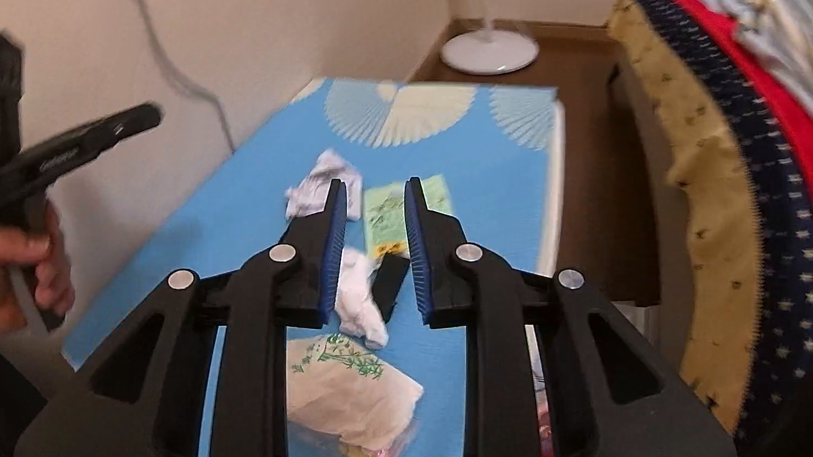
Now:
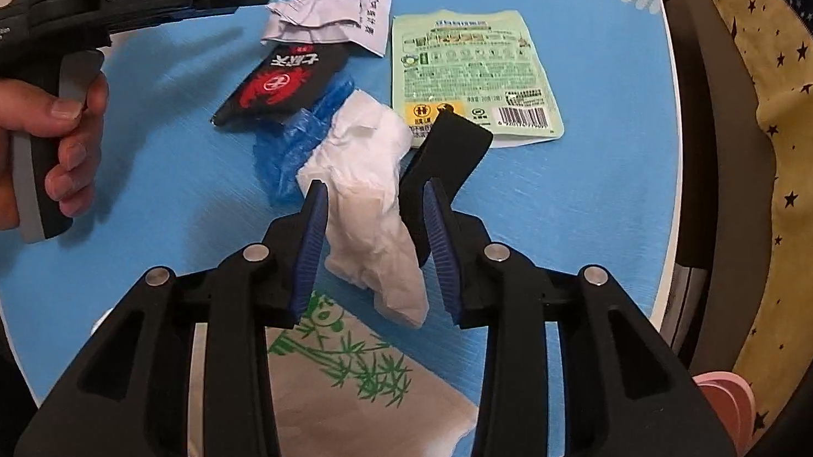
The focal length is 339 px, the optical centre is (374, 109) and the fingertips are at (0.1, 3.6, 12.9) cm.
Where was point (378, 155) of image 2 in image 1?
[358, 276]
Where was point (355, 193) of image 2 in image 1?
[348, 292]
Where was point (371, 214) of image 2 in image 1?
[357, 299]
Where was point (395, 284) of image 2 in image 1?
[371, 328]
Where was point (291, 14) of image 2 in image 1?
[301, 199]
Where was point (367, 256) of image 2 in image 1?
[357, 317]
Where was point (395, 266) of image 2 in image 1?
[371, 320]
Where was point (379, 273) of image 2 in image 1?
[363, 324]
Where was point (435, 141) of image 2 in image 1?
[385, 266]
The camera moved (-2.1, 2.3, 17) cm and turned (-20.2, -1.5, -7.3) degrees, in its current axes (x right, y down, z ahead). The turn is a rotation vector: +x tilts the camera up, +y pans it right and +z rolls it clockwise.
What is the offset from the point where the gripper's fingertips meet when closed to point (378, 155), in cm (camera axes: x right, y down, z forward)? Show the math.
In image 1: (358, 276)
Lens distortion: too large to triangulate
Depth by eye ≈ 13.8 cm
Right of the camera = (x - centre x) · depth / focal length = (378 - 374) · 13.8 / 339 = 0.2 cm
Down from the camera = (y - centre y) · depth / focal length = (155 - 109) · 13.8 / 339 = 1.9 cm
Offset = (right, down, depth) - fingertips = (0.2, 1.9, 13.8) - (0.1, 3.6, 12.9) = (0.1, -1.7, 0.9) cm
Between the fingers? maybe
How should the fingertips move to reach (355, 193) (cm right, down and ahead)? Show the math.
In image 1: (348, 292)
Lens distortion: too large to triangulate
Depth by eye ≈ 12.8 cm
Right of the camera = (x - centre x) · depth / focal length = (355 - 374) · 12.8 / 339 = -0.7 cm
Down from the camera = (y - centre y) · depth / focal length = (193 - 109) · 12.8 / 339 = 3.2 cm
Offset = (right, down, depth) - fingertips = (-0.7, 3.2, 12.8) - (0.1, 3.6, 12.9) = (-0.8, -0.4, -0.1) cm
Between the fingers? yes
